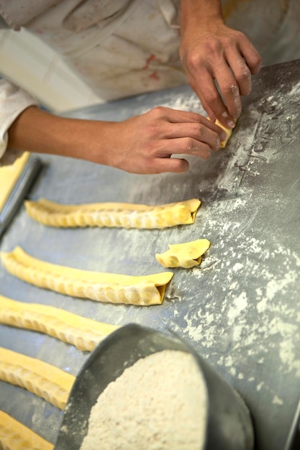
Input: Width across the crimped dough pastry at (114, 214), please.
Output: Approx. 3 cm.
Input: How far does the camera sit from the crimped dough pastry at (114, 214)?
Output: Approx. 99 cm.
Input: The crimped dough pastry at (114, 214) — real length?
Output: Approx. 24 cm.
